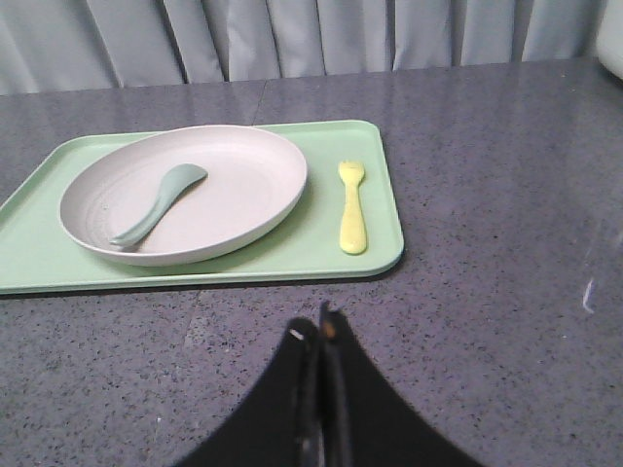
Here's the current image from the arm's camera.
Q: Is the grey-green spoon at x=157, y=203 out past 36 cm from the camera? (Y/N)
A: Y
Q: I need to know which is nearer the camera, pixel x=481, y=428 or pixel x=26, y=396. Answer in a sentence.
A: It looks like pixel x=481, y=428 is nearer.
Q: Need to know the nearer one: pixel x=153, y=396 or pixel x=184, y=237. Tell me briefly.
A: pixel x=153, y=396
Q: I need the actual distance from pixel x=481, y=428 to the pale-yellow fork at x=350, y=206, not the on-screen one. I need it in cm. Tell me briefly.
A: Straight line: 21.8 cm.
